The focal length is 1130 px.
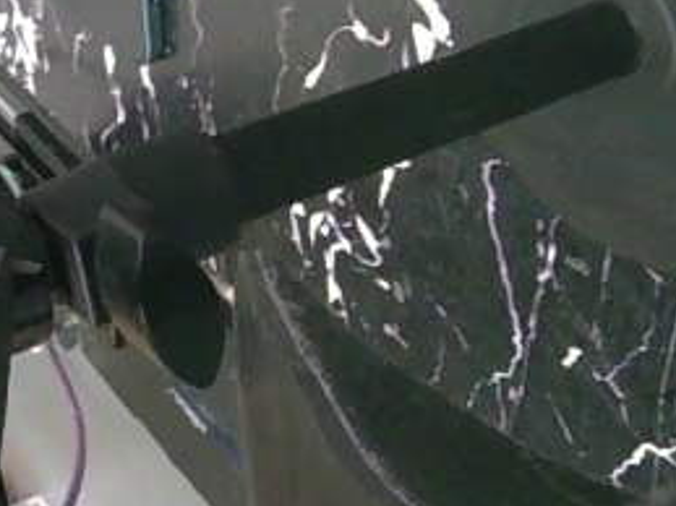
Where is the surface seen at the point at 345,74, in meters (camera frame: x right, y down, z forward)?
(0.002, -0.056, 0.354)

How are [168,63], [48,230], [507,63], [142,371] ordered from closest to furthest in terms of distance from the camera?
[48,230]
[507,63]
[168,63]
[142,371]

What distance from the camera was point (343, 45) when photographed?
0.350 meters

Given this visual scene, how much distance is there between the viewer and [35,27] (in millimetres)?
544

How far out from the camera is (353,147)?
202 millimetres

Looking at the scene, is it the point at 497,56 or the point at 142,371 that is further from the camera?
the point at 142,371

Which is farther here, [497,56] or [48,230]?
[497,56]

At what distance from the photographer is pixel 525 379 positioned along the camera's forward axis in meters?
0.342

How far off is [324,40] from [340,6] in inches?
0.62

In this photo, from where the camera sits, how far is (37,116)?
0.609 m

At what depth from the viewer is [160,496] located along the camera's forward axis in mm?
638

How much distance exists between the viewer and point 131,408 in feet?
2.042

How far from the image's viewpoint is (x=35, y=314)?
16.4cm

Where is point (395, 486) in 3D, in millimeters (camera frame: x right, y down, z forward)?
(3, 15, 76)

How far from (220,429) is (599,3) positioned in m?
0.346

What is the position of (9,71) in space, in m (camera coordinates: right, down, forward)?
(-0.184, -0.101, 0.609)

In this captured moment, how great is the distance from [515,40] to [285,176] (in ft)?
0.198

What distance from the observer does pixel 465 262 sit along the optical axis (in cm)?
34.2

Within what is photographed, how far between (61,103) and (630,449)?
0.342 meters

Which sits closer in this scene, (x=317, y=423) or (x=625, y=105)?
(x=317, y=423)

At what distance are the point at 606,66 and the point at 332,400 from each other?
0.156m

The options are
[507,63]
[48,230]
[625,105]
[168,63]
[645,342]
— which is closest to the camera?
[48,230]

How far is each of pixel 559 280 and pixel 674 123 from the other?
0.082 meters
